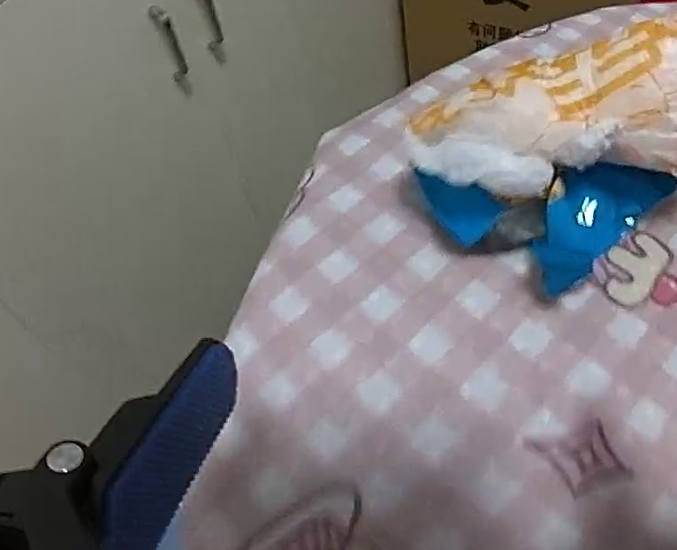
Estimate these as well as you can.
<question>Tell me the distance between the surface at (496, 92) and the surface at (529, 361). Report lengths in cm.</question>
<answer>About 9.2 centimeters</answer>
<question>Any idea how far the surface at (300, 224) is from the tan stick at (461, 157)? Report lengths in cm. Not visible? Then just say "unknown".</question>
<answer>unknown</answer>
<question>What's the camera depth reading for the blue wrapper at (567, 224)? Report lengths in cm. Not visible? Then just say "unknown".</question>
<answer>About 16.9 centimeters</answer>
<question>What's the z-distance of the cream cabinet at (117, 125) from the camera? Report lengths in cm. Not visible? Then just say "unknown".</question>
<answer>About 58.6 centimeters</answer>
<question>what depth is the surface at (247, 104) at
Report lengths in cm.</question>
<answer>About 76.6 centimeters</answer>
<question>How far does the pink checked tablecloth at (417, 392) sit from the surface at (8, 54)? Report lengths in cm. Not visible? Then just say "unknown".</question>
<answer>About 49.9 centimeters</answer>
